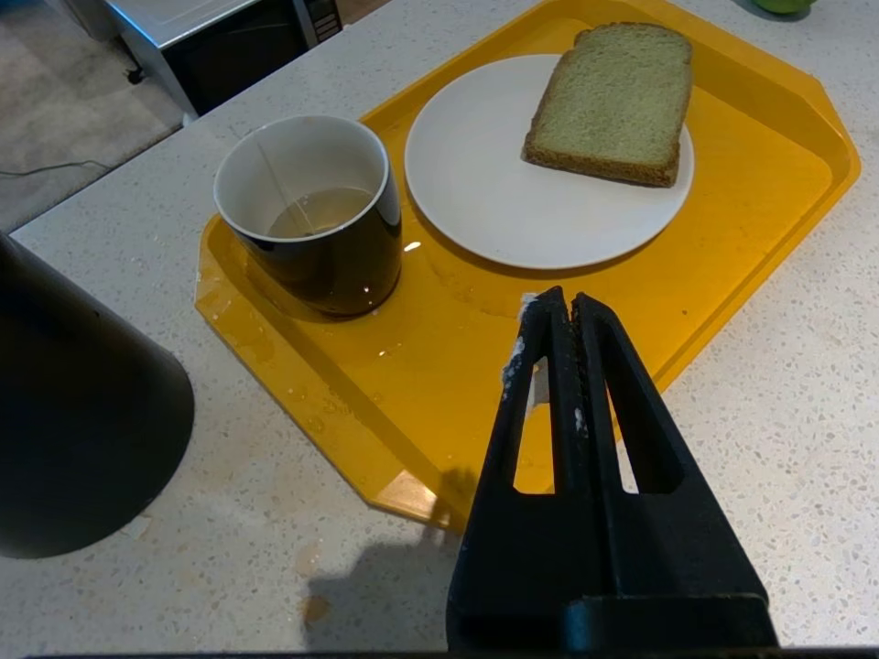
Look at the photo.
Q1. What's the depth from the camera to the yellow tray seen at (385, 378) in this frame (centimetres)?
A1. Approximately 35.6cm.

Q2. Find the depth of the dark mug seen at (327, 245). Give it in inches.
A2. The dark mug seen at (327, 245) sits about 11.7in away.

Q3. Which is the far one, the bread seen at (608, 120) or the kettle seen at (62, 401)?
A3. The bread is further away.

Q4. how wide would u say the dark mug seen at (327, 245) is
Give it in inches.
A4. Around 4.5in, I'd say.

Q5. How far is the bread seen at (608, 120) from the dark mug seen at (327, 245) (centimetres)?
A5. Approximately 22.4cm.

